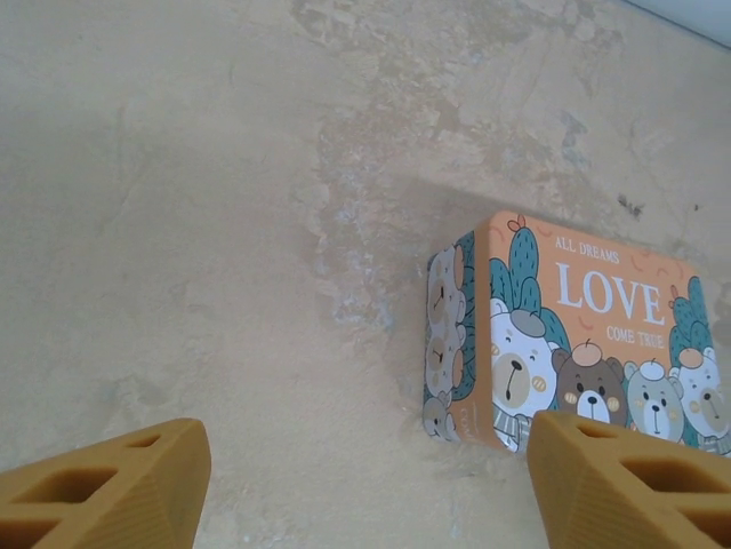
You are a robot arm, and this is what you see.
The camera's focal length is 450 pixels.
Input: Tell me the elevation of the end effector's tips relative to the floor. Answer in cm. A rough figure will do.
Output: 16 centimetres.
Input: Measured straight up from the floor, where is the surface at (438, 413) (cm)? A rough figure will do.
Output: 2 centimetres.
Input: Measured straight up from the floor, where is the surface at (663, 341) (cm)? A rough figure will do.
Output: 7 centimetres.
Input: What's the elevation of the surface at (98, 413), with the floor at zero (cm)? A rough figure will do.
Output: 0 centimetres.
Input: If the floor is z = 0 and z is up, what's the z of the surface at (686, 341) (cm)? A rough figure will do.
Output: 7 centimetres.
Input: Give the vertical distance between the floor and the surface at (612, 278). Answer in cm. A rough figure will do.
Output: 7 centimetres.
